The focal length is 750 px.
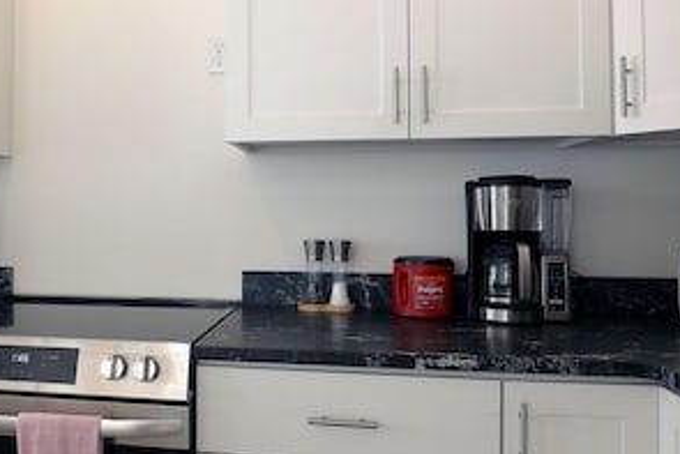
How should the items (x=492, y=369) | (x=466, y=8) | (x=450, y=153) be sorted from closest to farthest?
1. (x=492, y=369)
2. (x=466, y=8)
3. (x=450, y=153)

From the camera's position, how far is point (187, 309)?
2.19 metres

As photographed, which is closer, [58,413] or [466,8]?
[58,413]

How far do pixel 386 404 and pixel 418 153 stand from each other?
0.89 metres

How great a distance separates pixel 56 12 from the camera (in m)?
2.29

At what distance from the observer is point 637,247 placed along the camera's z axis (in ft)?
7.24

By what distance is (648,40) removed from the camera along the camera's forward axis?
1.78 meters

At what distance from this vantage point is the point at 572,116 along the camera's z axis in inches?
73.8

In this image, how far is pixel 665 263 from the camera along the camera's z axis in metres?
2.20

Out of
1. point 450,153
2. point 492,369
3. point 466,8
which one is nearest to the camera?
point 492,369

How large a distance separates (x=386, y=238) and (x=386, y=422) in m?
0.78

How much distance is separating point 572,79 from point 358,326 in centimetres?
78

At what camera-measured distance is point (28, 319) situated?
1.91 metres

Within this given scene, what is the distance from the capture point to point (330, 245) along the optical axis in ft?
7.24

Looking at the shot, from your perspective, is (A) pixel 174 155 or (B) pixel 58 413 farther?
(A) pixel 174 155

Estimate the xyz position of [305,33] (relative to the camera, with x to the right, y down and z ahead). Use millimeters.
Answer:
(-92, -491, 1899)

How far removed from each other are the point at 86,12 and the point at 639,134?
161 cm

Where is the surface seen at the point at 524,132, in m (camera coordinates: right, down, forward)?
(0.43, -0.23, 1.89)

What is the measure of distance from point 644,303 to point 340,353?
102cm

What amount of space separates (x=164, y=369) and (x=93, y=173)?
3.13 feet

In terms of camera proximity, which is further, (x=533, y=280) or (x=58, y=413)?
(x=533, y=280)

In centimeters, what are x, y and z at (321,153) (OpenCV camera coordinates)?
(-6, -22, 223)

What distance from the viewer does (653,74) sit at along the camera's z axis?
5.83ft
